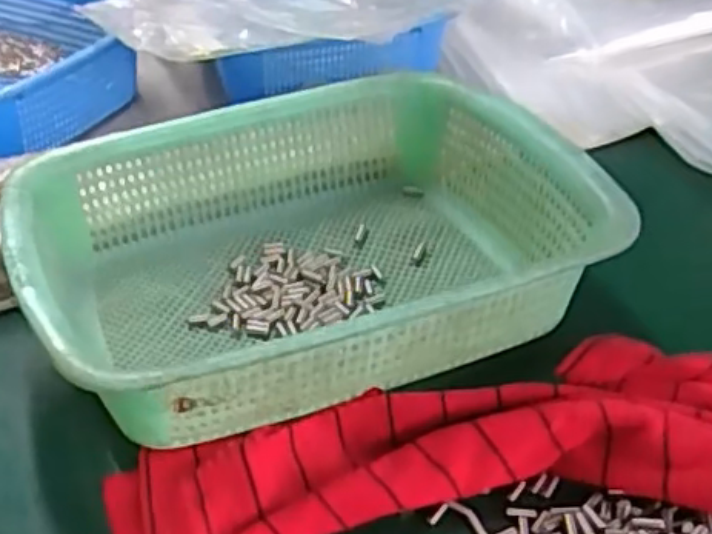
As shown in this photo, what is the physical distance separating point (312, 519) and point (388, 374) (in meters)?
0.085

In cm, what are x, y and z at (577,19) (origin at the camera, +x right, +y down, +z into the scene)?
(17.6, -19.9, 76.5)

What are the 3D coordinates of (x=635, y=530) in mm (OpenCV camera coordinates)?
(117, 112, 389)

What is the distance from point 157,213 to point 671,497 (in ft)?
1.076

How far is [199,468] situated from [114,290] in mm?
149

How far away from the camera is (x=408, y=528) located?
40.2 cm

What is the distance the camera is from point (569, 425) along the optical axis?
412mm

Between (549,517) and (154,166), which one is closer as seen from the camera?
(549,517)

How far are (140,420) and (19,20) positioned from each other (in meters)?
0.523

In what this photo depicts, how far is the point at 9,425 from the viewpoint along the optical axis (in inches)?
17.73

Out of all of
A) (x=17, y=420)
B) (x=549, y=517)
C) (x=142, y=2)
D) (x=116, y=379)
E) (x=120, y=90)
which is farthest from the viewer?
(x=120, y=90)

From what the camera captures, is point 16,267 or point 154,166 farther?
point 154,166

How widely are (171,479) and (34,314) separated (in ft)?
0.327

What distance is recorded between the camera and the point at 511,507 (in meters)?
0.409

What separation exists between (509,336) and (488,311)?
0.106ft

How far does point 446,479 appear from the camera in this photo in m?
0.402

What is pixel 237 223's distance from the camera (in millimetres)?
575

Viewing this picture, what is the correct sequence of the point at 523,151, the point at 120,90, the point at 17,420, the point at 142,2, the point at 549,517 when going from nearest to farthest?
the point at 549,517
the point at 17,420
the point at 523,151
the point at 142,2
the point at 120,90

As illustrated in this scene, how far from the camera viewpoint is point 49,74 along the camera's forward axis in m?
0.635

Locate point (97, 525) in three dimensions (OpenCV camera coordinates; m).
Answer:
(-0.123, 0.124, 0.413)

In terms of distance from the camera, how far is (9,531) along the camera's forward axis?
396 millimetres

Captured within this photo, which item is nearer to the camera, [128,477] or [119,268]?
[128,477]

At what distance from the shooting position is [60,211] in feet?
1.673
